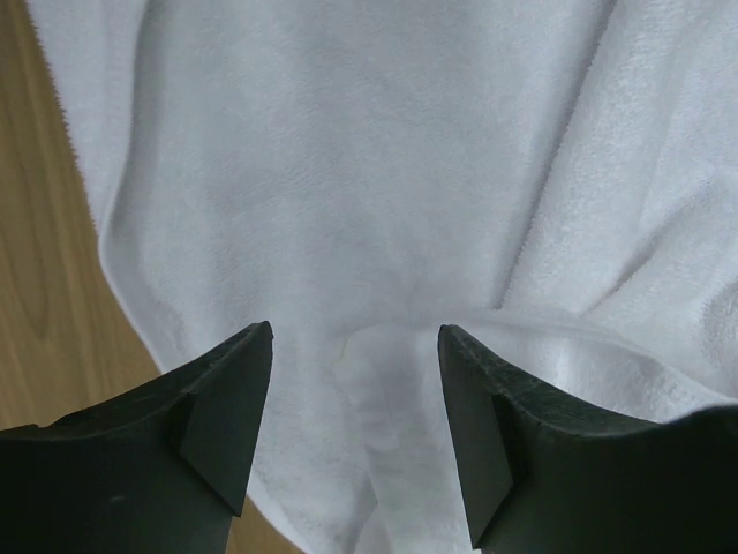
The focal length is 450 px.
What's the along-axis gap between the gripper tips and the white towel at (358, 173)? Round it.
0.06 m
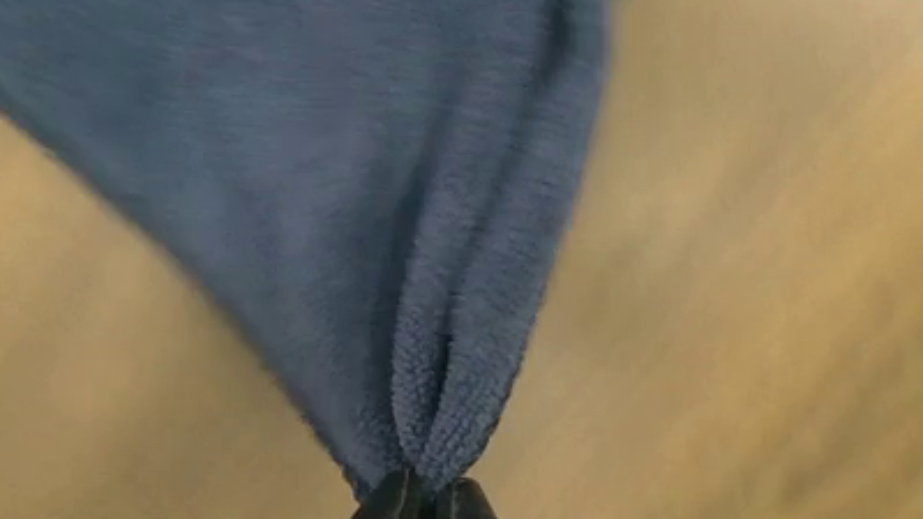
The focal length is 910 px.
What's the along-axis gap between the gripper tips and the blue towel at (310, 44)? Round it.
0.07 m
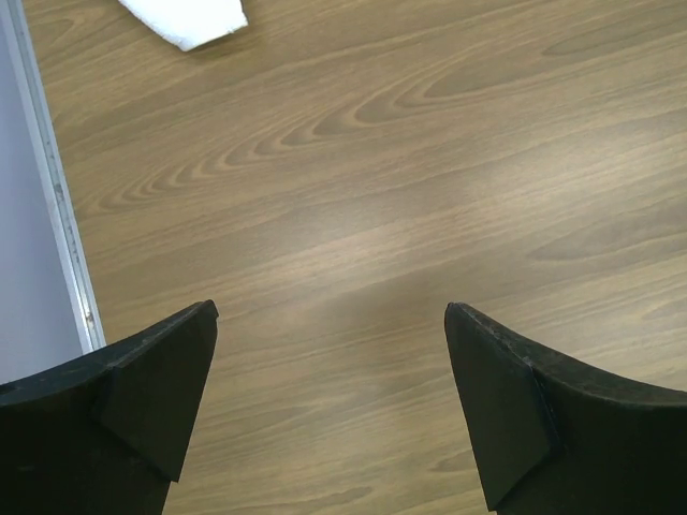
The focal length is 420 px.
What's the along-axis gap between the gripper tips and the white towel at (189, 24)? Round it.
0.26 m
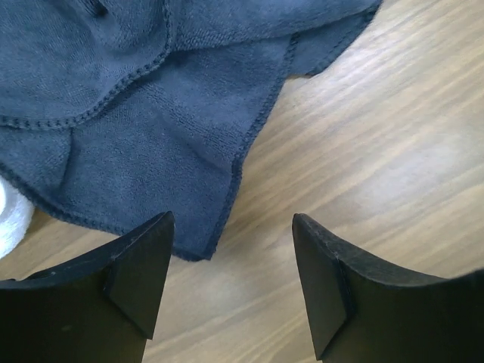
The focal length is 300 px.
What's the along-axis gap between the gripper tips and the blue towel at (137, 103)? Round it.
0.05 m
